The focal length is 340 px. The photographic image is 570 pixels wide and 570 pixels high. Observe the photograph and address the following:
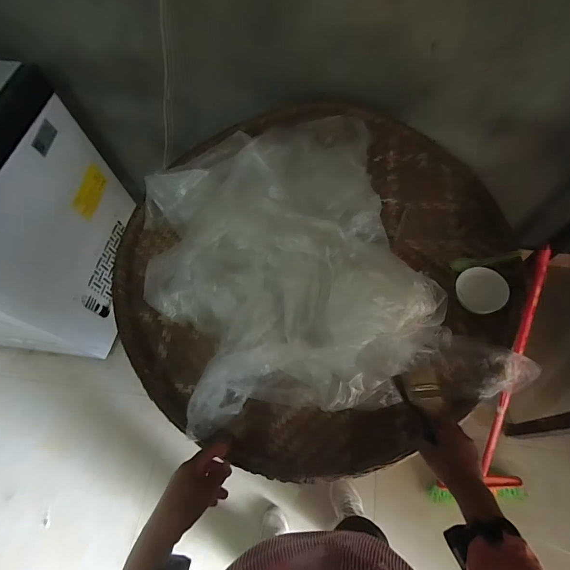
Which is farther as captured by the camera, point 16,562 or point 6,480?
point 6,480

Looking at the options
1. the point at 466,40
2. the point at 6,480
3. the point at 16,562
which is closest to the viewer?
the point at 466,40

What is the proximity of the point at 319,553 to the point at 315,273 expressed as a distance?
1.643ft

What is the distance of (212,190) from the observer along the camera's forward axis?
0.870 meters

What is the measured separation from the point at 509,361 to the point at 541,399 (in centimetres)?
116.3

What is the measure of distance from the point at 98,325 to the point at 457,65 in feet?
4.890

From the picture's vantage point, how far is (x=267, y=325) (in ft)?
2.325

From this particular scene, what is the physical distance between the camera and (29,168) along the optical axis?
3.246 ft

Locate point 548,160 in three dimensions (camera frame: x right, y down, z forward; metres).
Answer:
(0.915, -0.431, 1.103)

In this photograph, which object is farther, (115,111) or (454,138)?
(115,111)

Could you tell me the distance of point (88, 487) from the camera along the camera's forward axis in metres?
1.281

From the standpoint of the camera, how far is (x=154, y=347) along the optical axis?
2.544 feet

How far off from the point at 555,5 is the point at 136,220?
108.6cm

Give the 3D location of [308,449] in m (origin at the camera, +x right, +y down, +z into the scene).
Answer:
(0.051, 0.336, 0.673)

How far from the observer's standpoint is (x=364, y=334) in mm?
656

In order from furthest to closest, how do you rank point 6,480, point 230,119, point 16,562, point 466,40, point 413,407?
point 6,480
point 16,562
point 230,119
point 466,40
point 413,407

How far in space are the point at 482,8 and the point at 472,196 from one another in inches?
16.67

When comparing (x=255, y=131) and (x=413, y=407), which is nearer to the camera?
(x=413, y=407)

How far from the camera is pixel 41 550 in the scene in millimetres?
1165

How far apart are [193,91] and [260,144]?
251 mm

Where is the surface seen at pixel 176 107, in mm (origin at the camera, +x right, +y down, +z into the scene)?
(-301, -499, 987)

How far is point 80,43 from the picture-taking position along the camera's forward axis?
40.73 inches

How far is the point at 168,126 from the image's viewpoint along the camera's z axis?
1021 millimetres
